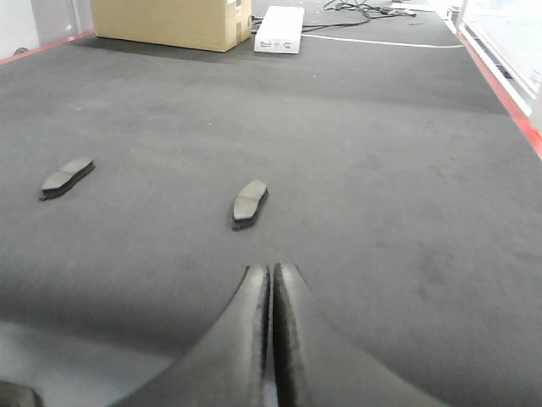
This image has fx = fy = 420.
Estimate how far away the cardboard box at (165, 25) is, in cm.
137.8
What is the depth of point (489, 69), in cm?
126.5
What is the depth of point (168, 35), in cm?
133.3
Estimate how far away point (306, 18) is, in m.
1.881
